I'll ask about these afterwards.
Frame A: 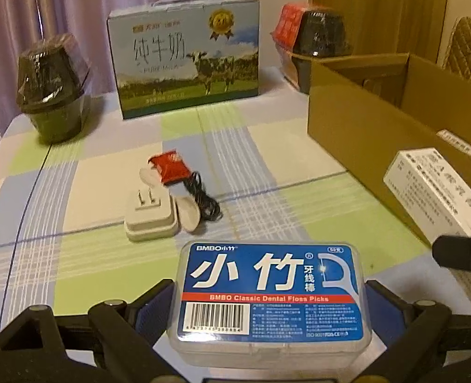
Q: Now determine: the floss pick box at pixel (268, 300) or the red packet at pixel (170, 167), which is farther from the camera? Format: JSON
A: {"result": "red packet"}
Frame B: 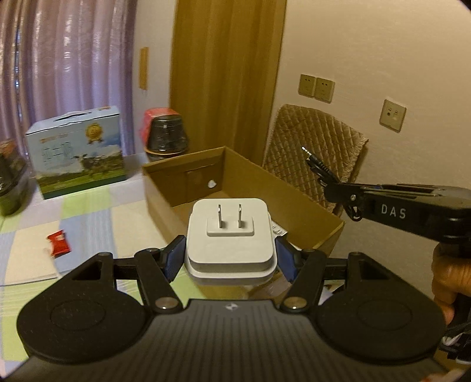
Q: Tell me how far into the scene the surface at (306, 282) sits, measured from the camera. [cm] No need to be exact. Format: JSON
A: {"result_cm": 7}
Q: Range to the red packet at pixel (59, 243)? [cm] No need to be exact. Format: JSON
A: {"result_cm": 34}
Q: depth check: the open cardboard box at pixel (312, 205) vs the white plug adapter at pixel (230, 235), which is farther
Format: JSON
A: {"result": "open cardboard box"}
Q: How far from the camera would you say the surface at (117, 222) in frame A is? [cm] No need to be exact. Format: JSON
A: {"result_cm": 42}
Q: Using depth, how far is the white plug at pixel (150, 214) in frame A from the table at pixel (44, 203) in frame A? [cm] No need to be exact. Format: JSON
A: {"result_cm": 19}
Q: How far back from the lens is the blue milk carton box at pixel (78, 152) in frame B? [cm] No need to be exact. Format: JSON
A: {"result_cm": 46}
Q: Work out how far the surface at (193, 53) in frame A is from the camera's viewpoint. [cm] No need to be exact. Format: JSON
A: {"result_cm": 59}
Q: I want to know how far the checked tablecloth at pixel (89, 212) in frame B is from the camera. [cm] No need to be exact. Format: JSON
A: {"result_cm": 46}
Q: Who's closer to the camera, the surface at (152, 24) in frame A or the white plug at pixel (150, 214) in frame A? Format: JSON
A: {"result": "white plug at pixel (150, 214) in frame A"}
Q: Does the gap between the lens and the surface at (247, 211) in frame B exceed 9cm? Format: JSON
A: {"result": true}
